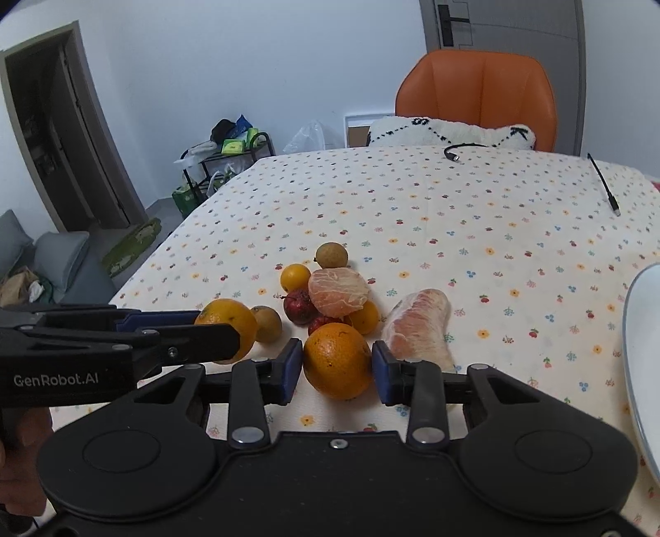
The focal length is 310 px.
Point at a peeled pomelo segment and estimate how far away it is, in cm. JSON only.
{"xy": [338, 291], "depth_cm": 19.0}
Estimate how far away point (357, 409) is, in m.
0.165
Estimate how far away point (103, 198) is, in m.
2.255
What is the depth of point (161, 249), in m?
0.352
